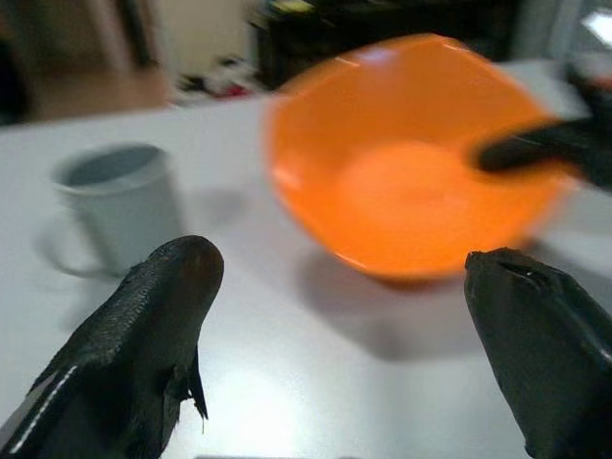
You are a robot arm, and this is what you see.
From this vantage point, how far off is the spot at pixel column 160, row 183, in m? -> 0.285 m
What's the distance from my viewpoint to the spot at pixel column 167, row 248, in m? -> 0.083 m
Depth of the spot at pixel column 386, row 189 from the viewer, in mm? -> 297 mm
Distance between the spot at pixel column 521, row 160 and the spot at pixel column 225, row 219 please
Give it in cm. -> 23.5 cm
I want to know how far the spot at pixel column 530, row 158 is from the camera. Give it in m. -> 0.246 m
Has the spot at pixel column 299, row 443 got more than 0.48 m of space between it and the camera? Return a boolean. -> False
